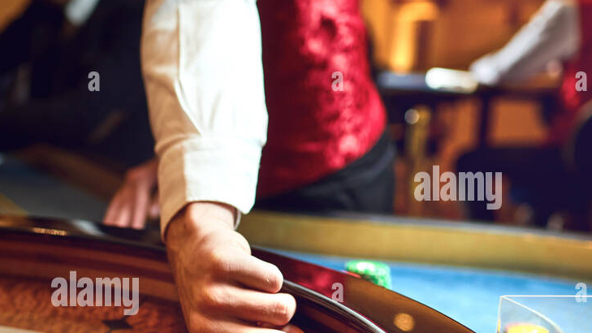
Compared with the shirt cuff seen at (207,175), is the surface at (326,49) farther from the camera? Reply YES or NO.
=> YES
How far would I have to move to get from the shirt cuff seen at (207,175) to the surface at (465,247) in a straight line? I need it in m. Digits only.
=> 0.48
Tell me the distance from the camera to the surface at (199,178). I need it in m. Digits only.
=> 1.34
Are the camera and the surface at (282,177) less than 0.9 metres apart? Reply YES or NO.
=> NO
Estimate the camera's range to the surface at (465,247). I need it in m. Digits only.
=> 1.68
If you measured straight from the surface at (199,178) to the surface at (282,177) with a ruler, what would you get? I need it in m. Digits only.
=> 0.57
